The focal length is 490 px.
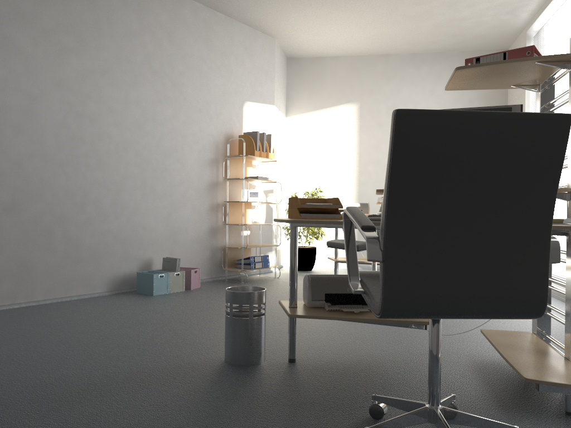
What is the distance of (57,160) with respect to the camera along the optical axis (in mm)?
4069

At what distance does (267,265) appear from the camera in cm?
565

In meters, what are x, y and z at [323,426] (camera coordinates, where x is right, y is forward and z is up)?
(0.14, 1.77, -0.76)

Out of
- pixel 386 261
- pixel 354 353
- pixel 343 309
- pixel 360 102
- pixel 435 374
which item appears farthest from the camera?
pixel 360 102

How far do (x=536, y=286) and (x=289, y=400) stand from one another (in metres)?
1.06

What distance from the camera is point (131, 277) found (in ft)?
15.3

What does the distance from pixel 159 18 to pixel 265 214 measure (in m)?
2.56

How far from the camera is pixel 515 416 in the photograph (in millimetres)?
1881

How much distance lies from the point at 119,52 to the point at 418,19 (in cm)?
332

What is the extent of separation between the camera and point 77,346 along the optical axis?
2743 mm

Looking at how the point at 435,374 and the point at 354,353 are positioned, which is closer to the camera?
the point at 435,374

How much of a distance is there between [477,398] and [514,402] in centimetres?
15

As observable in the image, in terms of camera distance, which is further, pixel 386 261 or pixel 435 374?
pixel 435 374

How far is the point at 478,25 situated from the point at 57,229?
199 inches

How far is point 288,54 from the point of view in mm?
6964

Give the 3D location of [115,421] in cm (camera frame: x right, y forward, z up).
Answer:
(-61, 178, -75)

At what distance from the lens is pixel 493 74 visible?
7.96ft

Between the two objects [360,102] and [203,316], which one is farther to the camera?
[360,102]

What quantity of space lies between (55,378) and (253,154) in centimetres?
361

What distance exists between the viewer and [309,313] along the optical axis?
2374 millimetres

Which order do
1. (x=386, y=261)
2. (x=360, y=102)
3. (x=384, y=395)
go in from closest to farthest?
(x=386, y=261) → (x=384, y=395) → (x=360, y=102)

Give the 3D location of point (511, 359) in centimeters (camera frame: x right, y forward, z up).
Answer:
(98, 215, -64)

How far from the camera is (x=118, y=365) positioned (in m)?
2.42
